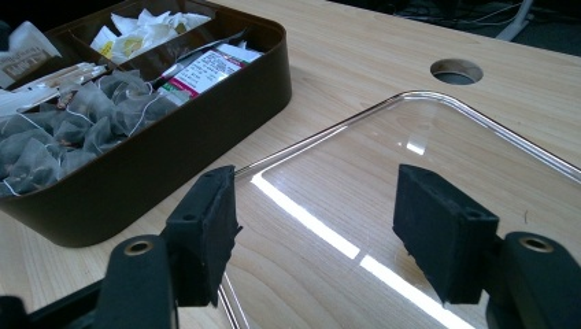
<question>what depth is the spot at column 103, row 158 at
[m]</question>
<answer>It's about 0.183 metres away.</answer>
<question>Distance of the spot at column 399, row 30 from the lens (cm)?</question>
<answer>Close to 37.3 centimetres.</answer>
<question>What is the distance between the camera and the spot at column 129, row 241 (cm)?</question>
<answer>The depth is 6.7 centimetres.</answer>
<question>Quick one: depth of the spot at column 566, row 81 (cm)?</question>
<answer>Looks like 27.7 centimetres.</answer>
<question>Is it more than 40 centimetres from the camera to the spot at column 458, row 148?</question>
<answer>no</answer>
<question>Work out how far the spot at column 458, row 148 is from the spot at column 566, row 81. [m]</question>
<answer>Around 0.145 metres, point to point.</answer>
